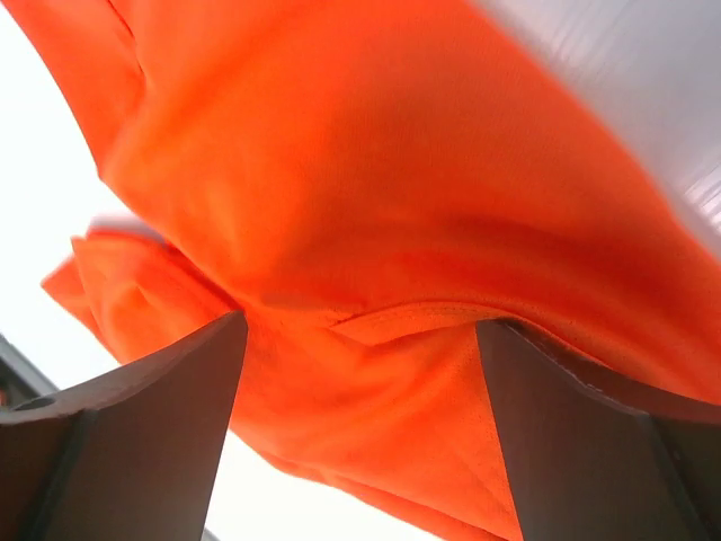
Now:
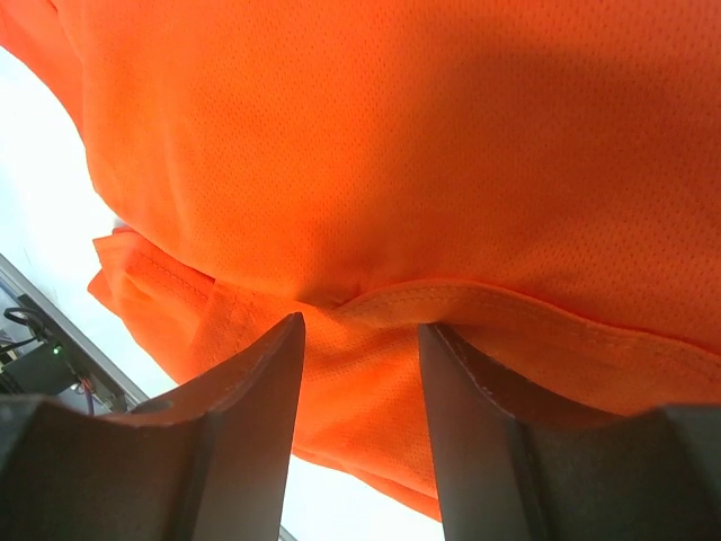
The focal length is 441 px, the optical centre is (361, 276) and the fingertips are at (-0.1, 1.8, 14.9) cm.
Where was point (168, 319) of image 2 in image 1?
[159, 331]
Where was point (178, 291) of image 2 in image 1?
[188, 305]
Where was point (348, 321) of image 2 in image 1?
[351, 341]
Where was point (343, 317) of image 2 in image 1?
[345, 335]
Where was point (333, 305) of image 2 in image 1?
[334, 322]
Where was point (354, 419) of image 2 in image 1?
[360, 432]
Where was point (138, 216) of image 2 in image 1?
[176, 230]
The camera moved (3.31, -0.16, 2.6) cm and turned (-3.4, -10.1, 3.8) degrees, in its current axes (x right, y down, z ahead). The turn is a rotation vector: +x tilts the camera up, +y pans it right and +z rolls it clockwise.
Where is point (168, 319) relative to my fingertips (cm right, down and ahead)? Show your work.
Same point in image 1: (159, 331)
Lens distortion: small
Without the rotation = (159, 331) rotated by (3.4, 10.1, -3.8) degrees = (251, 312)
Shift in x = 251 − 168 = 83 px
Pixels from centre = 251 − 361 = -110 px
Depth = (focal length × move right − pixels from centre × move ahead) / shift = (441 × 3.31 − (-110) × 2.6) / 83 = (1459.71 − (-286)) / 83 = 1745.71 / 83 = 21.0 cm
Right of the camera = (x − centre x) × depth / focal length = (168 − 361) × 21.0 / 441 = -9.2 cm
Down from the camera = (y − centre y) × depth / focal length = (319 − 276) × 21.0 / 441 = 2.0 cm
From the fingertips = (right, down, depth) − fingertips = (-9.2, 2.0, 21.0) − (-0.1, 1.8, 14.9) = (-9.1, 0.2, 6.1) cm
Between the fingers? no
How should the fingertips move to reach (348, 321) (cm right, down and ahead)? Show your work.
Same point in image 1: (351, 341)
Lens distortion: small
Without the rotation = (351, 341) rotated by (3.4, 10.1, -3.8) degrees = (433, 313)
Shift in x = 433 − 348 = 85 px
Pixels from centre = 433 − 361 = 72 px
Depth = (focal length × move right − pixels from centre × move ahead) / shift = (441 × 3.31 − 72 × 2.6) / 85 = (1459.71 − 187.2) / 85 = 1272.51 / 85 = 15.0 cm
Right of the camera = (x − centre x) × depth / focal length = (348 − 361) × 15.0 / 441 = -0.4 cm
Down from the camera = (y − centre y) × depth / focal length = (321 − 276) × 15.0 / 441 = 1.5 cm
From the fingertips = (right, down, depth) − fingertips = (-0.4, 1.5, 15.0) − (-0.1, 1.8, 14.9) = (-0.3, -0.3, 0.1) cm
Between the fingers? yes
